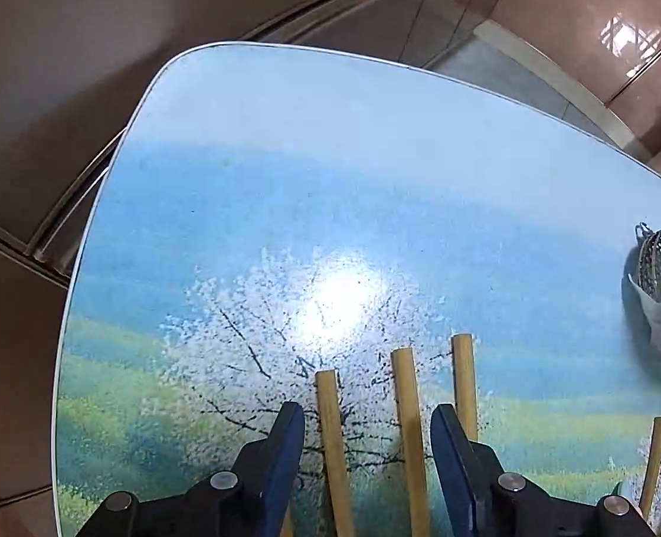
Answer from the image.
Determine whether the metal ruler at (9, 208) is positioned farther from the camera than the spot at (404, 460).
No metal ruler in view, so I can't say.
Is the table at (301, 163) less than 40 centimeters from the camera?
yes
